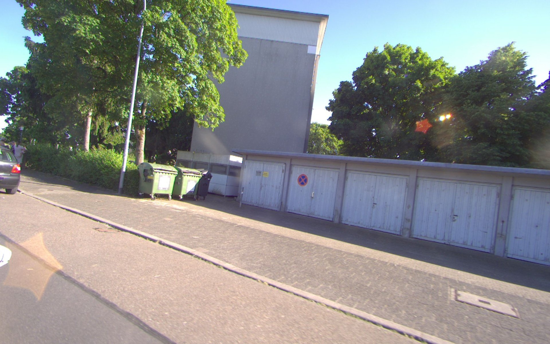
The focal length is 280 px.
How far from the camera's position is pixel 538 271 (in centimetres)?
800

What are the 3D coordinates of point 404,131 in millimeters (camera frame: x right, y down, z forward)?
(10647, -3859, 23427)

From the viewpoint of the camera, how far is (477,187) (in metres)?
9.85

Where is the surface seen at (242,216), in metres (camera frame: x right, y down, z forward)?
(-1.28, 1.34, 10.82)

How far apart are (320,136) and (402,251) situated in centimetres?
6353

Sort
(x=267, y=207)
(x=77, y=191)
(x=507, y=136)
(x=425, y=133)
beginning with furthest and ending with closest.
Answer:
(x=425, y=133) > (x=507, y=136) > (x=267, y=207) > (x=77, y=191)

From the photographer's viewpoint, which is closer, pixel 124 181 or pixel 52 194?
pixel 52 194

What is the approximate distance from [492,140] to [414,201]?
37.5ft

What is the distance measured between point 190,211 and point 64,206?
3687mm

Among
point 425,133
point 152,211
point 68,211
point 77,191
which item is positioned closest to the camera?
point 68,211

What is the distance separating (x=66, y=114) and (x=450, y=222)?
1924cm

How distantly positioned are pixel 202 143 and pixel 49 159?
12502 mm

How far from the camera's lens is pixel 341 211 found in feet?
40.7

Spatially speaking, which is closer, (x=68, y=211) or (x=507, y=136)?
(x=68, y=211)

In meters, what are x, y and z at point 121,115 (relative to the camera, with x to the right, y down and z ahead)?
(-7.96, -3.16, 14.56)

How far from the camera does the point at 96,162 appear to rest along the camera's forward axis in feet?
42.6

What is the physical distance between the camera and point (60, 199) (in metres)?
9.58

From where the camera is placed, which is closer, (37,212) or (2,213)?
(2,213)

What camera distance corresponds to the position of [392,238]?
10.4m

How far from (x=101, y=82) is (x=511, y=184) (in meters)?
17.7

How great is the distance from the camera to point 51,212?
7.34 metres

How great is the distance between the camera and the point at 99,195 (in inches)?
441

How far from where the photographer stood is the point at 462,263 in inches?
308
